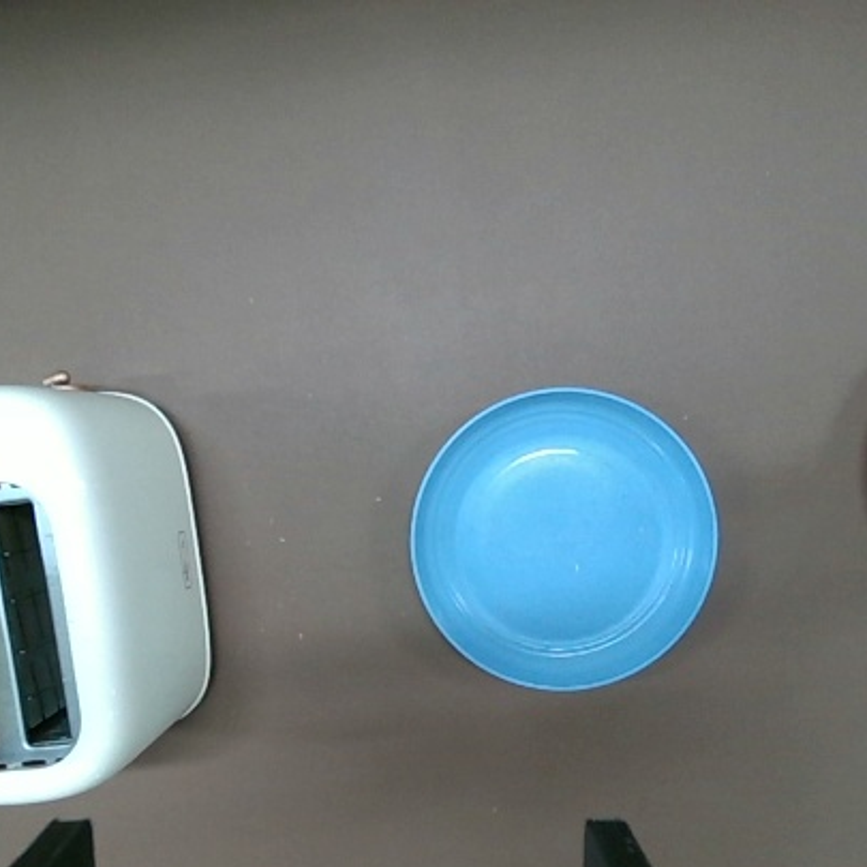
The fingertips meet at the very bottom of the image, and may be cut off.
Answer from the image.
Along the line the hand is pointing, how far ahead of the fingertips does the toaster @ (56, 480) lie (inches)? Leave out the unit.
10.2
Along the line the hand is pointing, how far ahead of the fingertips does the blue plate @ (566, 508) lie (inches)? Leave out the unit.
15.4
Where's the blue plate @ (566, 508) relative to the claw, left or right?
right
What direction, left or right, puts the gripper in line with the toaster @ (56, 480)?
left
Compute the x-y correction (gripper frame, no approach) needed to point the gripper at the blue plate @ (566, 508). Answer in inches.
4.9 right / 1.5 up
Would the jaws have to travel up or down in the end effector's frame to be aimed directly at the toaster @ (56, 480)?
up
